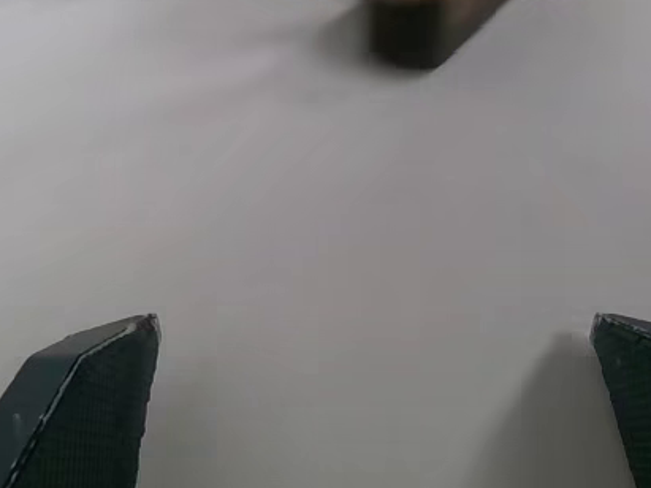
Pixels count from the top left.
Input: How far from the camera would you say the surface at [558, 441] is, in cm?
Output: 10 cm
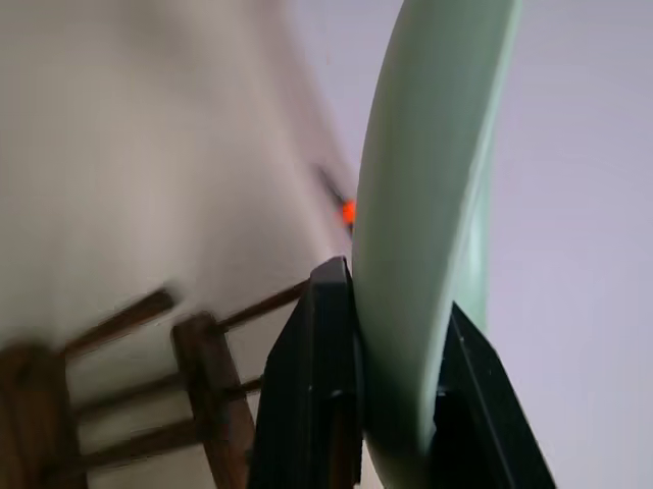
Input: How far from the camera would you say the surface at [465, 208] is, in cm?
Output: 6 cm
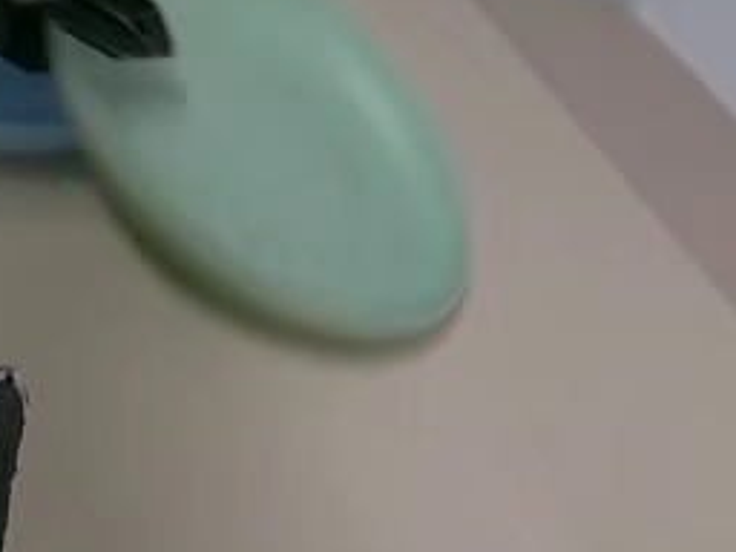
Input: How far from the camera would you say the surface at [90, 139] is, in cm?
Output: 36 cm
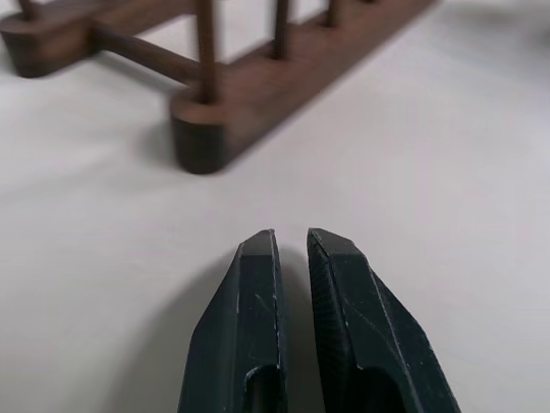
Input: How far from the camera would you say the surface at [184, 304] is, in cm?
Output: 10 cm
